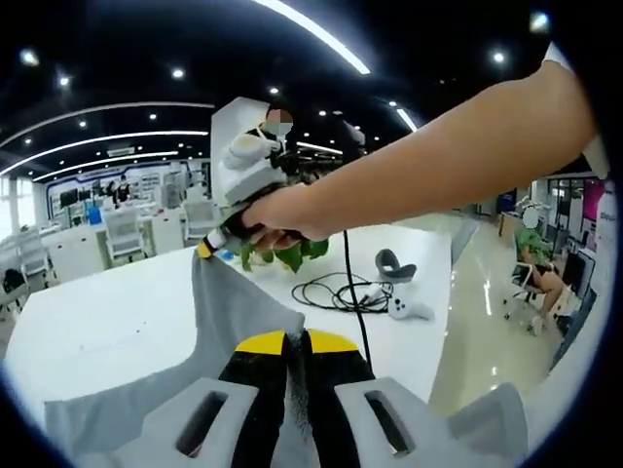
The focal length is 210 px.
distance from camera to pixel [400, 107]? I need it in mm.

3519 mm

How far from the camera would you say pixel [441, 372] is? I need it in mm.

1009 mm

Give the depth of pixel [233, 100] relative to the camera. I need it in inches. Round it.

114 in

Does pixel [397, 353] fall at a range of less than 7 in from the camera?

no

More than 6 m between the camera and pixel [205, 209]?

no

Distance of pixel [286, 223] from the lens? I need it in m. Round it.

0.22 m

